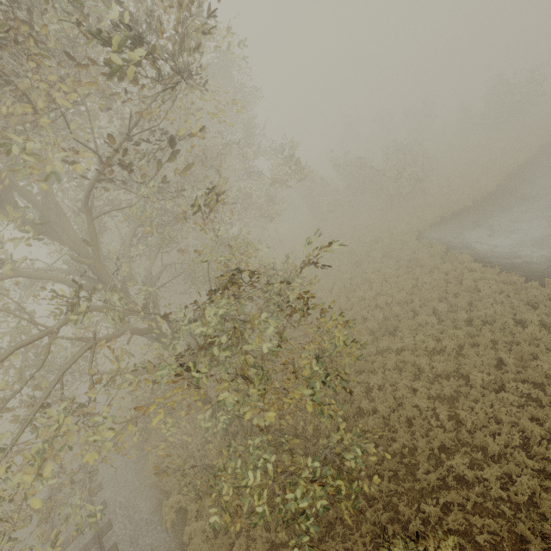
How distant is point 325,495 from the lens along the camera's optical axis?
6250 millimetres

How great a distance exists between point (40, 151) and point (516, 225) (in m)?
24.2

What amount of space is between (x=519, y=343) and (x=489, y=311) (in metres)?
1.69

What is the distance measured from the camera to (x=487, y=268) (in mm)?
14969

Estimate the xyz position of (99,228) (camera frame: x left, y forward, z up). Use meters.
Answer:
(6.60, 10.33, 1.76)

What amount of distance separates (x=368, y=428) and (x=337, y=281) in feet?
33.5

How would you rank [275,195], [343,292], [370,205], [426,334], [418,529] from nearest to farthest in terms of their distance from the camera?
1. [418,529]
2. [426,334]
3. [343,292]
4. [275,195]
5. [370,205]

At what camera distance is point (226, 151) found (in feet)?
38.6

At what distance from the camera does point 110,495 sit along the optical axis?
1171cm

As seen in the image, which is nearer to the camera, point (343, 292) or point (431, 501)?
point (431, 501)

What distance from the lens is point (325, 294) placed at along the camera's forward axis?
1836 centimetres

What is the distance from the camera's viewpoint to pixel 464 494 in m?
7.88

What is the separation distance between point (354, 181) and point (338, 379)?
989 inches

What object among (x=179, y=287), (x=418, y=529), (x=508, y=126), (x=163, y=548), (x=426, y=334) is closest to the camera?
(x=418, y=529)

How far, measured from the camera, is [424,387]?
36.8 feet

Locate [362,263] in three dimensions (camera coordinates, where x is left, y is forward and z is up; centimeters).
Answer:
(-614, 1955, 89)

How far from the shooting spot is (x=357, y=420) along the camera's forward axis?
1090 centimetres

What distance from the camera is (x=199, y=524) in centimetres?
973

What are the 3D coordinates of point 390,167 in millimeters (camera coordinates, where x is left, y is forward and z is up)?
(-9947, 23844, 9351)

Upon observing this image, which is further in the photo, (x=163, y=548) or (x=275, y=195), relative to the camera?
(x=275, y=195)

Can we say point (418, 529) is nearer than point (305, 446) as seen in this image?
Yes
